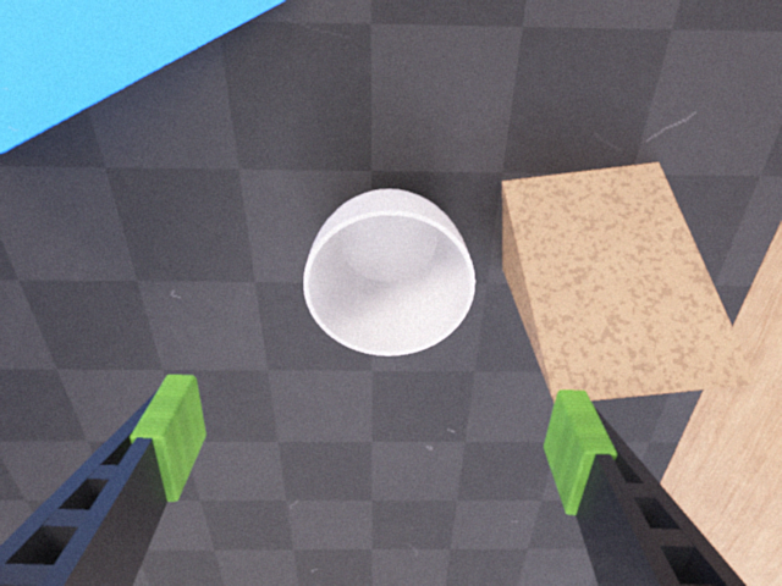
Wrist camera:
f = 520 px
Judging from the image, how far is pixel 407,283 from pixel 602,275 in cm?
7.4 centimetres.

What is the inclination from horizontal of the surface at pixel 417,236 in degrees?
0 deg.

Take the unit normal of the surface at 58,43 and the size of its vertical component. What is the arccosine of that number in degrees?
23 deg.

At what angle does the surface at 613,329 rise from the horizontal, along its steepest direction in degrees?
63 deg.

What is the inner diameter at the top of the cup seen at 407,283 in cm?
5.3 centimetres.

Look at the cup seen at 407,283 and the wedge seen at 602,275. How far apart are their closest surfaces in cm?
1.7 centimetres.

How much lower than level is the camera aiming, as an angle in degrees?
57 deg.

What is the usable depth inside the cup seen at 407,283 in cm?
3.5 centimetres.

